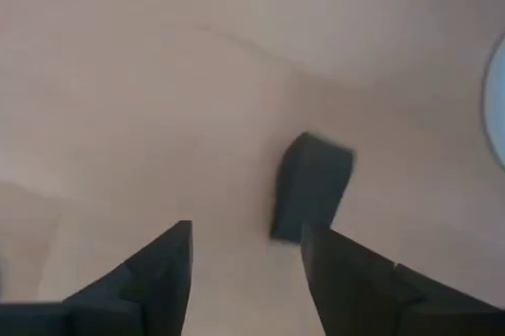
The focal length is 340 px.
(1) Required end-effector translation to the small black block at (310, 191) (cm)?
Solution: 3.5 cm right, then 0.0 cm up, then 4.3 cm forward
